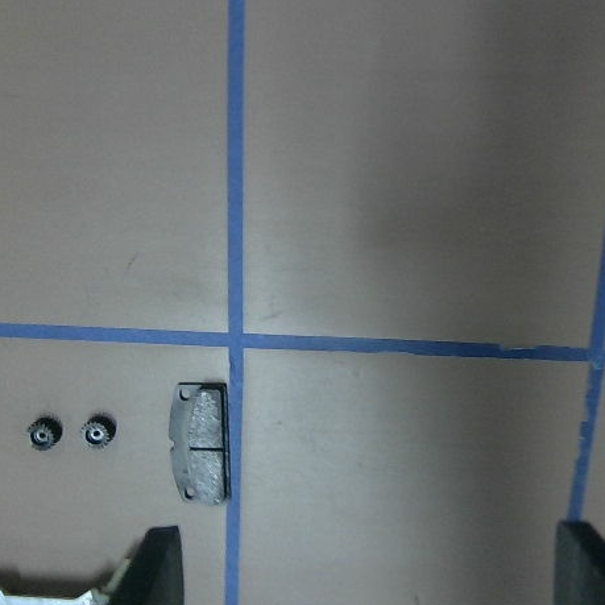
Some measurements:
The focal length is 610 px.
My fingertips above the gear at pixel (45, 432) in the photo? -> No.
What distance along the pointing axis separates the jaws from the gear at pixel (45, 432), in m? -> 0.280 metres.
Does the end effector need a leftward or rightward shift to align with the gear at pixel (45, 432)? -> Left.
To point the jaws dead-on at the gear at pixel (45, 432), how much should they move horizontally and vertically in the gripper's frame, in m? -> Left 0.211 metres, down 0.057 metres.
